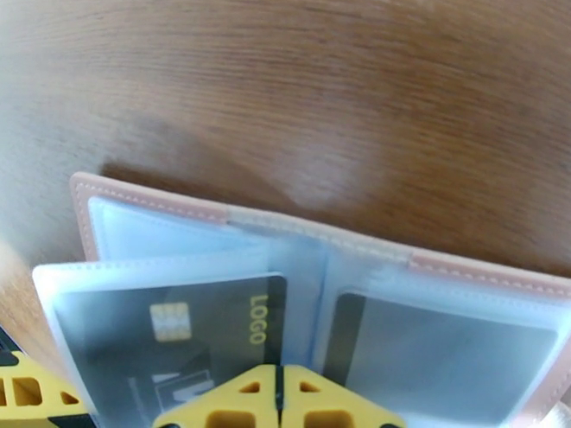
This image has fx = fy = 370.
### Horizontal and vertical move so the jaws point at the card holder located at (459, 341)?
right 0.038 m, up 0.019 m

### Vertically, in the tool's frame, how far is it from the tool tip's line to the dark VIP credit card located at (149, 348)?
up 0.020 m

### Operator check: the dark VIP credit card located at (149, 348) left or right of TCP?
left

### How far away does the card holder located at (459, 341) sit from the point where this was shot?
roughly 0.074 m

